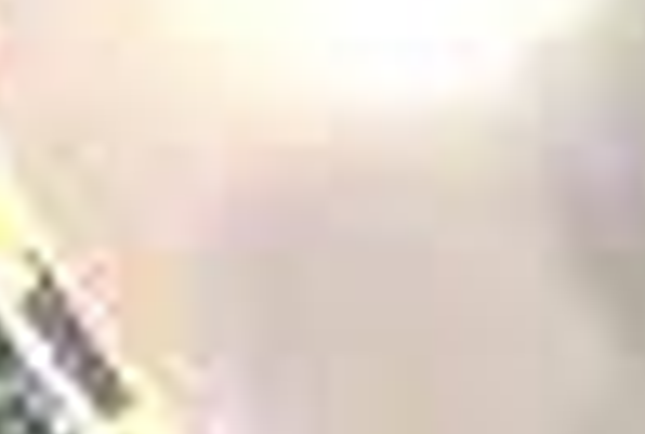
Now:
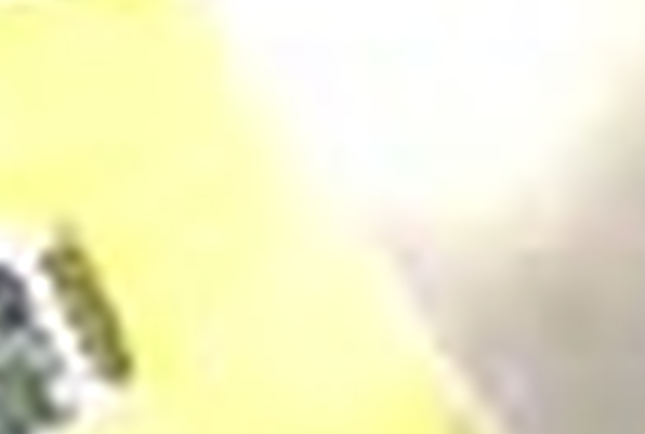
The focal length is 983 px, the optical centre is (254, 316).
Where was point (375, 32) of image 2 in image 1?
[176, 264]
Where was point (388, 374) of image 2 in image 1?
hidden
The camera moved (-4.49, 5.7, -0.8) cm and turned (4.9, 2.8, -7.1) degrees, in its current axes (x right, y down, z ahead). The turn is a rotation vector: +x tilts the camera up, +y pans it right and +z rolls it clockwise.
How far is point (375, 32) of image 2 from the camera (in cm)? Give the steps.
In image 1: (176, 264)
Lens distortion: too large to triangulate
Depth ≈ 18.1 cm
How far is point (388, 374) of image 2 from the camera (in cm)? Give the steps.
In image 1: hidden, so can't triangulate
Depth ≈ 53.5 cm
